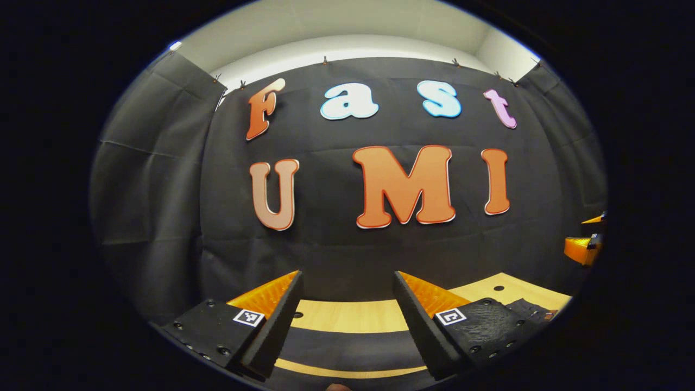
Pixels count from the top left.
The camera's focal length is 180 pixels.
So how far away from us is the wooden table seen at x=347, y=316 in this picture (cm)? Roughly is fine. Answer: 49
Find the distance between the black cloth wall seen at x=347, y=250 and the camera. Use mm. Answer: 642
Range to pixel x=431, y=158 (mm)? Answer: 564
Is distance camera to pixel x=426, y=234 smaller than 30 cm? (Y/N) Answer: N
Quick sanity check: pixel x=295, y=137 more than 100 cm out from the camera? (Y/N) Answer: N
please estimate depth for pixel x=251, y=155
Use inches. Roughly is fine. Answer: 27
